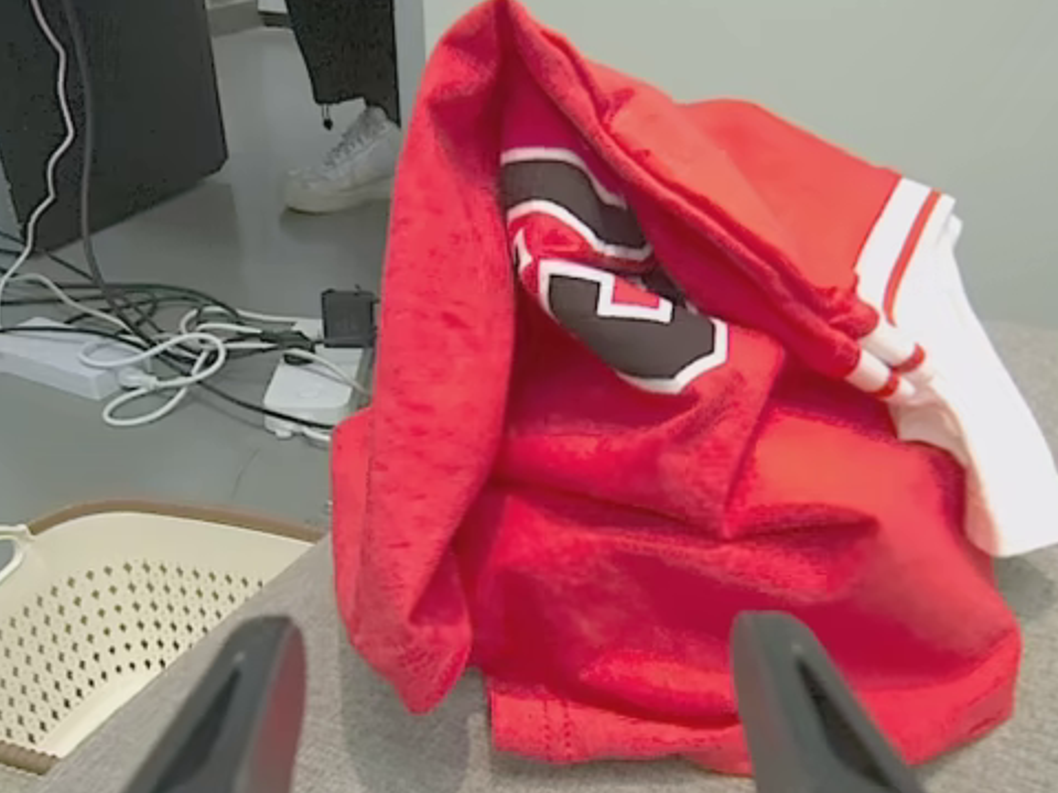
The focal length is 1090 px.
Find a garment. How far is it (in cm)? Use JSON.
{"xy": [677, 327], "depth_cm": 23.5}
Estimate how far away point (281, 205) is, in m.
1.936
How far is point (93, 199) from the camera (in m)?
1.706
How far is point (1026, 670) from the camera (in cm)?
27.1
